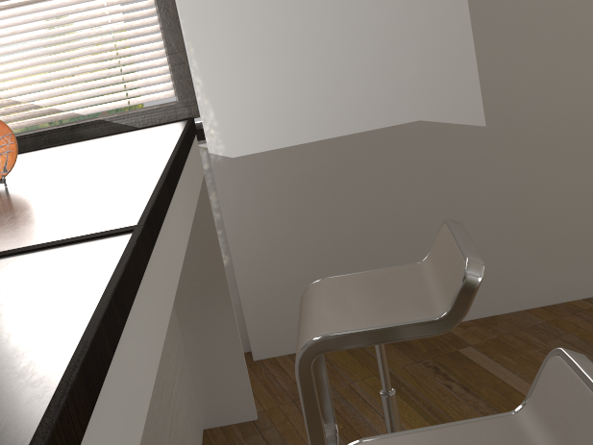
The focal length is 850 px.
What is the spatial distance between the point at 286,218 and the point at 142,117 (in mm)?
767

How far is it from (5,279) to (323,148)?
2.26 metres

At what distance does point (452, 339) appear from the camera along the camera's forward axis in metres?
3.51

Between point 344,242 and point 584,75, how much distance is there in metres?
1.15

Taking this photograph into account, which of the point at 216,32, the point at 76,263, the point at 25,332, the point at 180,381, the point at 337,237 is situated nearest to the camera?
the point at 25,332

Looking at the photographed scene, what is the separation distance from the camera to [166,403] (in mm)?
2489

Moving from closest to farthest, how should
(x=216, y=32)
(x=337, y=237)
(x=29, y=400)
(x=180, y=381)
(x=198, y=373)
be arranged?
(x=29, y=400), (x=180, y=381), (x=198, y=373), (x=216, y=32), (x=337, y=237)

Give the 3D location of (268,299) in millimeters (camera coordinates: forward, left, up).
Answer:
(3588, 118, -324)

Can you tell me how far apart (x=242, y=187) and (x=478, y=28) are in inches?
43.8

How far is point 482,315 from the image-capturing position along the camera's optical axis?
3663 mm

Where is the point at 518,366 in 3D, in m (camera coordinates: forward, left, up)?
(3.18, -0.82, -0.53)

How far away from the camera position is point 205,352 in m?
3.05

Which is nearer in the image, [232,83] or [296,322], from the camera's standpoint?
[232,83]

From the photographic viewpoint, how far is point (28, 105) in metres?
3.64

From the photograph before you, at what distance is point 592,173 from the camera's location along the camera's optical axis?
354cm

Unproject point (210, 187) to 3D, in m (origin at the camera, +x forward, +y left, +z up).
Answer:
(3.57, 0.36, 0.15)

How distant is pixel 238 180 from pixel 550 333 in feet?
4.50

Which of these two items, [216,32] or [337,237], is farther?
[337,237]

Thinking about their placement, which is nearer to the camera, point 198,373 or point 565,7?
point 198,373

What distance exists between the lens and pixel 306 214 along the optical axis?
3.51 metres

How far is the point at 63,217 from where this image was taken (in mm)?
1662

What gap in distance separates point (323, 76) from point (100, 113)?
39.2 ft

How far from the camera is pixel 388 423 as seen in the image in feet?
6.92
